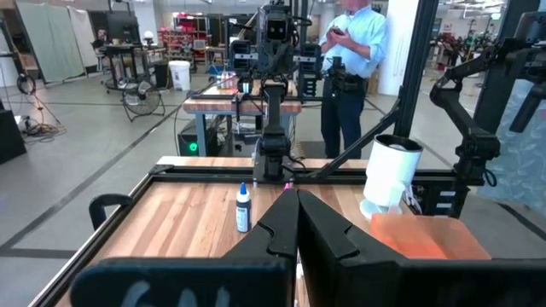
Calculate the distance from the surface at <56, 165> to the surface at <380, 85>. 4.37 metres
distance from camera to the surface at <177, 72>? 4.91 metres
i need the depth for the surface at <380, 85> 4.40 metres
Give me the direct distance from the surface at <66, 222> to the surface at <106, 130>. 2.00 metres
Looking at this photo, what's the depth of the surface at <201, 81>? 5.16 metres
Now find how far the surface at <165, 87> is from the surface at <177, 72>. 0.55 metres
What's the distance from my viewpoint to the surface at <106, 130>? 3.54 metres
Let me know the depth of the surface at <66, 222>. 1.87 metres
